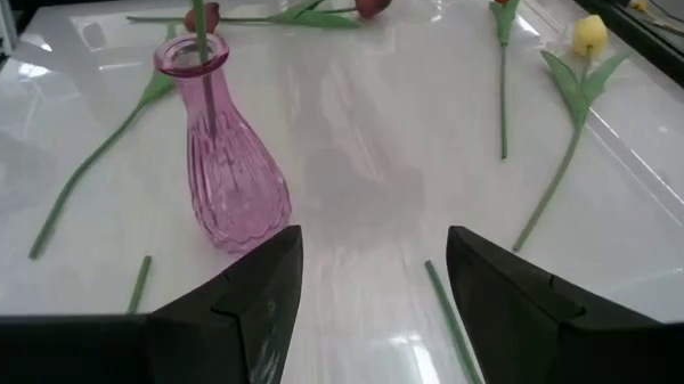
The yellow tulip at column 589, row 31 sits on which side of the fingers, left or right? right
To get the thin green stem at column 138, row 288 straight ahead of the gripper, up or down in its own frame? down
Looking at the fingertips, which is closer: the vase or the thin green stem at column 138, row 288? the vase
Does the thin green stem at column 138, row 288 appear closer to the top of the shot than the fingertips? no
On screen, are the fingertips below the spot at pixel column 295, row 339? no
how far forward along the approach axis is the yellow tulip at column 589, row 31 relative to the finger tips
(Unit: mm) 351 millimeters
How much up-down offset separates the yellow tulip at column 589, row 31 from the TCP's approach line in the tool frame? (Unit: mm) up 70 millimeters
